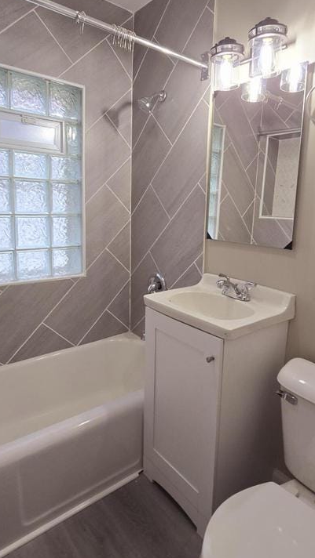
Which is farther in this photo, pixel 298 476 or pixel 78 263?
pixel 78 263

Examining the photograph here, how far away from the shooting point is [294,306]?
57.4 inches

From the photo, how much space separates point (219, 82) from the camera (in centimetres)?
151

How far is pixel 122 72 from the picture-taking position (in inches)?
84.1

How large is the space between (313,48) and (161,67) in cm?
97

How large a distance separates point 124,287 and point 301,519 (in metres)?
1.71

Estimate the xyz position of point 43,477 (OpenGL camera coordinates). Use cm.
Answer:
(-46, -80, -147)

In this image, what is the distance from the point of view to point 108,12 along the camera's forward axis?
6.56 ft

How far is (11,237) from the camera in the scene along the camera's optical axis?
2.01m

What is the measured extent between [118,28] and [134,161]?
94 centimetres

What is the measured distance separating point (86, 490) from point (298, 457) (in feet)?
3.14

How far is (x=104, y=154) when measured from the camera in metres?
2.18

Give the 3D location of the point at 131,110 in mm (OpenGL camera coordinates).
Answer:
(-174, 1142, -2234)

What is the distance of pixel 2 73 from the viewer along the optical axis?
178 centimetres

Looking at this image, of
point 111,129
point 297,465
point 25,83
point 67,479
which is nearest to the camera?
point 297,465

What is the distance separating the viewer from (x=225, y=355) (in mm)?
1264

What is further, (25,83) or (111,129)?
(111,129)

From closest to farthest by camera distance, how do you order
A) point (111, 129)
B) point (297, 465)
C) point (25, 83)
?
point (297, 465) → point (25, 83) → point (111, 129)

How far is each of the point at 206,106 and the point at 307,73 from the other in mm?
553

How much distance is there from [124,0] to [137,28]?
17 centimetres

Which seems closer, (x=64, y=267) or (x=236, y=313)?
(x=236, y=313)

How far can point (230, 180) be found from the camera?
1655 mm

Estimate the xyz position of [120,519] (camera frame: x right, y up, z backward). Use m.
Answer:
(-0.16, -1.03, -1.58)
